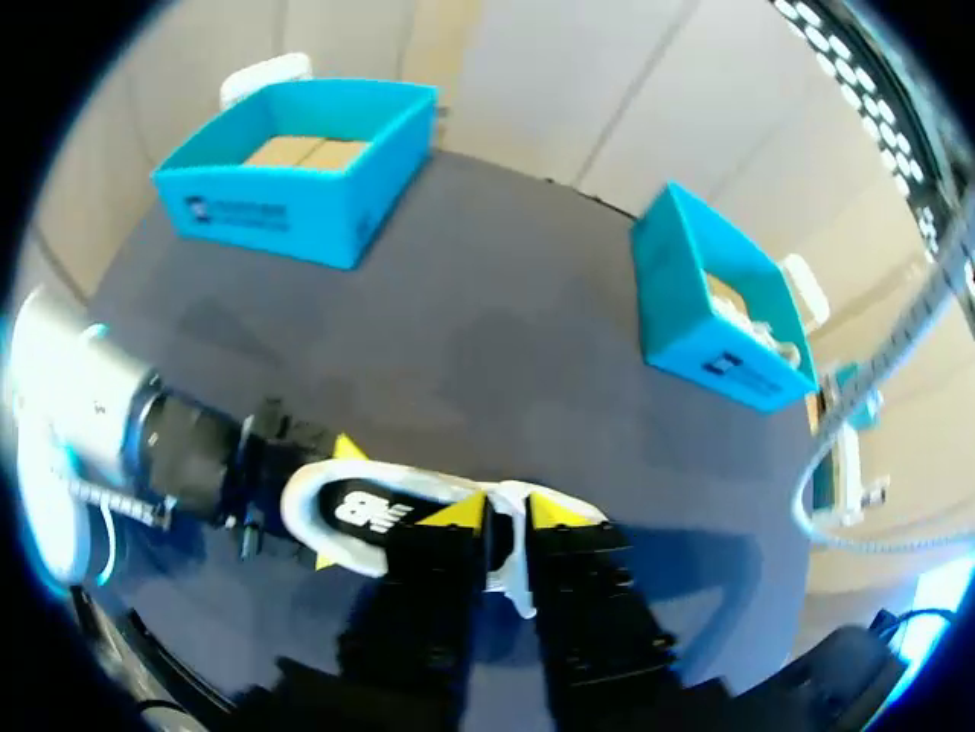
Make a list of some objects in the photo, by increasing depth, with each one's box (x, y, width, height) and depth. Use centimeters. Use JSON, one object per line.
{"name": "blue bin", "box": [631, 183, 186, 229], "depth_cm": 38.6}
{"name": "brown cardboard box", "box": [299, 139, 70, 32], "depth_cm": 39.7}

